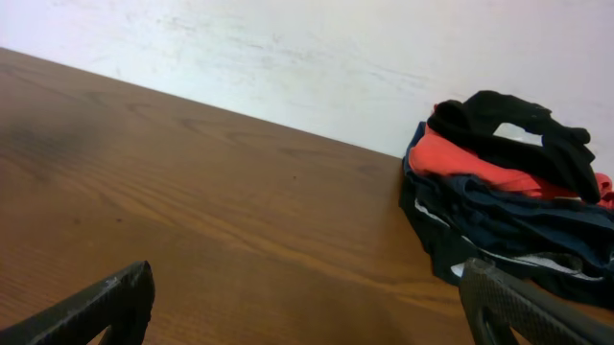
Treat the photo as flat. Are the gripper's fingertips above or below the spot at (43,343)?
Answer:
above
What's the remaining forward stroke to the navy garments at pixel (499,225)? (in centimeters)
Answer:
21.3 centimeters
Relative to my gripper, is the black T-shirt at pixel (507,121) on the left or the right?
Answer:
right
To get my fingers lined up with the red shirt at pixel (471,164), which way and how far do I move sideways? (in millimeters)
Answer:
200 millimeters to the right
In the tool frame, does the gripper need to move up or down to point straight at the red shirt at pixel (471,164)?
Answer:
down
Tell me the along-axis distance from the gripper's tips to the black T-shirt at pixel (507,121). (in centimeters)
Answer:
31.0 centimeters
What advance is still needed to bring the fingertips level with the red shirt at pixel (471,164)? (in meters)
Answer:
0.273 meters
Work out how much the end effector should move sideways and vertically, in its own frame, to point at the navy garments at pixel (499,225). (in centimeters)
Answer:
21.3 centimeters to the right and 12.4 centimeters down
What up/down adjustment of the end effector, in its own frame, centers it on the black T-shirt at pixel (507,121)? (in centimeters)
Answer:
3.3 centimeters down
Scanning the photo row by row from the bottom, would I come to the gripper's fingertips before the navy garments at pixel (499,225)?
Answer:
yes
